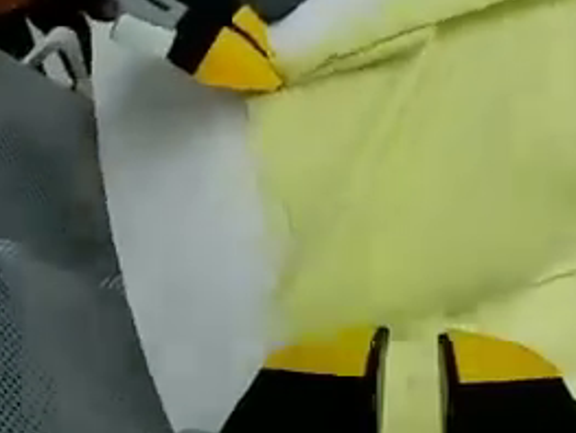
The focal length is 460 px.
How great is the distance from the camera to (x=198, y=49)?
0.23 metres

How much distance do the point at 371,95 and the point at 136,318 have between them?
16.9 cm

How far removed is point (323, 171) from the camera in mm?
220

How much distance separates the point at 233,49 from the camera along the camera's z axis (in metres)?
0.23

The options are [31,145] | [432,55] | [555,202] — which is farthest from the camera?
[31,145]

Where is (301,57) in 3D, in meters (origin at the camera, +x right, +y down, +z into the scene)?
(0.006, -0.093, 0.261)

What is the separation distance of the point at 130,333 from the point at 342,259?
5.09 inches

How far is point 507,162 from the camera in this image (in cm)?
17.5

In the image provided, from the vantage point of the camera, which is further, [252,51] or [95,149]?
[95,149]

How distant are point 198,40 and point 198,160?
6.9cm

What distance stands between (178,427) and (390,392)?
97mm

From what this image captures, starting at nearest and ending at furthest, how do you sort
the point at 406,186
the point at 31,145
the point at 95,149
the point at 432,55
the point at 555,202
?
the point at 555,202 → the point at 406,186 → the point at 432,55 → the point at 31,145 → the point at 95,149

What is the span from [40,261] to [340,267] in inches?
6.87

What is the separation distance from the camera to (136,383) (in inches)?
8.75

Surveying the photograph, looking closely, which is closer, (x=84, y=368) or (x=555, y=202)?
(x=555, y=202)

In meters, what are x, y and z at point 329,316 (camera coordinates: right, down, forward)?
(0.016, 0.041, 0.186)

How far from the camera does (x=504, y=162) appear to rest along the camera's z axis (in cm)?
17.6

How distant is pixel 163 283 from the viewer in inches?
9.08

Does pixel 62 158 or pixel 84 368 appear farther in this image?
pixel 62 158

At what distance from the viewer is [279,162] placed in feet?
0.77

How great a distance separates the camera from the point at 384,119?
0.708 ft

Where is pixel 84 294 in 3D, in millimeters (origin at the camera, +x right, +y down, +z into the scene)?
(-119, 49, 247)

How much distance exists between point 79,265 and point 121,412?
0.300 feet
